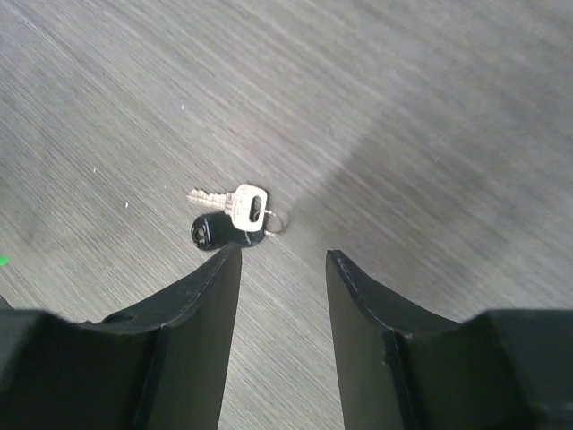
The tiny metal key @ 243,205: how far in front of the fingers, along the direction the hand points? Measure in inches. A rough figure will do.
Approximately 2 in.
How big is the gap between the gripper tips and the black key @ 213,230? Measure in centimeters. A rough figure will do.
It's 6 cm.
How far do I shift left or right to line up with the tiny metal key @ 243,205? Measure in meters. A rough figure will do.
Approximately 0.02 m to the left.
